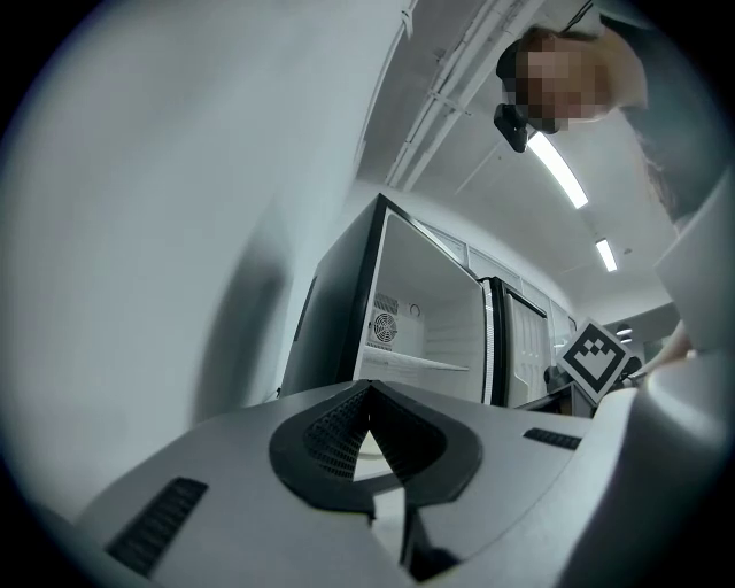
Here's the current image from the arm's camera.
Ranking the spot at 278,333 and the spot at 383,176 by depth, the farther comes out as the spot at 383,176.
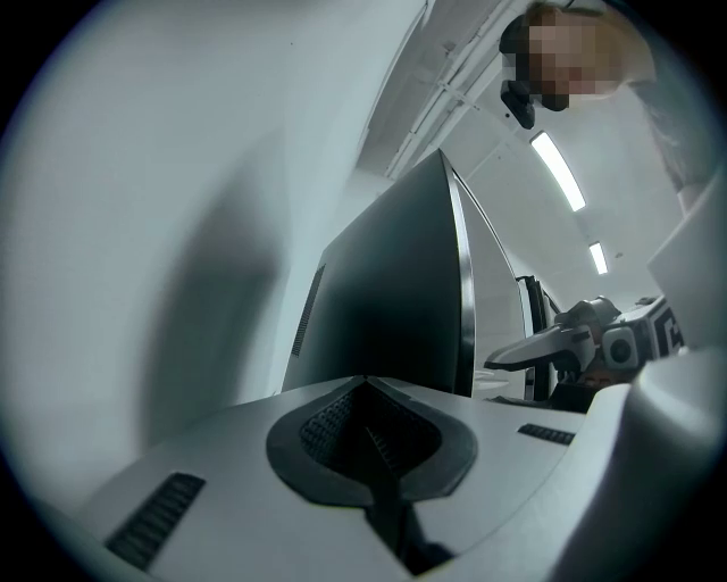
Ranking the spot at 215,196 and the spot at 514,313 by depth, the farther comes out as the spot at 514,313.
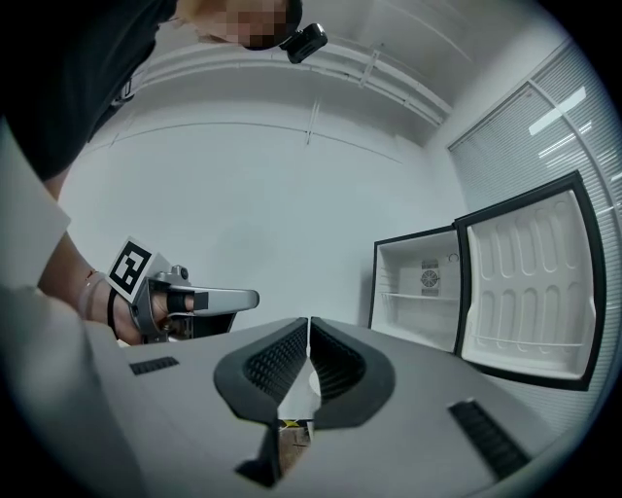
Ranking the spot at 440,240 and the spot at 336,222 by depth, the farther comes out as the spot at 336,222.
